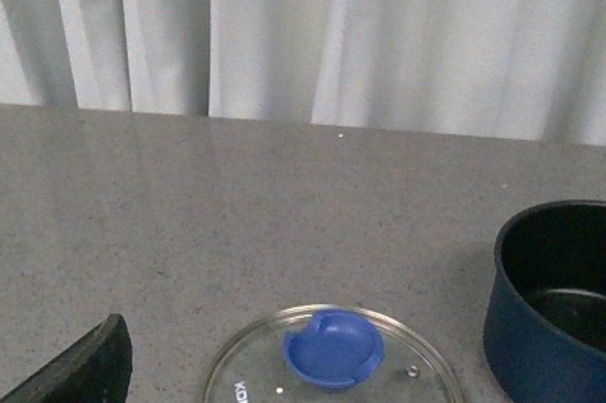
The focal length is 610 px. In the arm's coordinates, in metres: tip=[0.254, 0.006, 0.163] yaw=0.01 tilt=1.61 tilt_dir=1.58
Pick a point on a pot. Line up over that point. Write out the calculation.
Pot: at (585, 268)
Spot straight below the gripper: below the picture
Error right in the picture ≈ 0.208 m
Error up in the picture ≈ 0.316 m
Picture right, in the arm's axes = (cos(yaw), sin(yaw)) = (cos(0.01), sin(0.01)) = (1.000, 0.010)
Picture up, in the arm's axes = (-sin(yaw), cos(yaw)) = (-0.010, 1.000)
Move = error right × picture right + error up × picture up = 0.208 × (1.000, 0.010) + 0.316 × (-0.010, 1.000) = (0.205, 0.318) m
New position = tip + move = (0.254, 0.006) + (0.205, 0.318) = (0.459, 0.324) m
Length of the move = √(0.205² + 0.318²) = 0.378 m
Lined up before the move (within 0.02 m)? 0.378 ≥ 0.02, so no
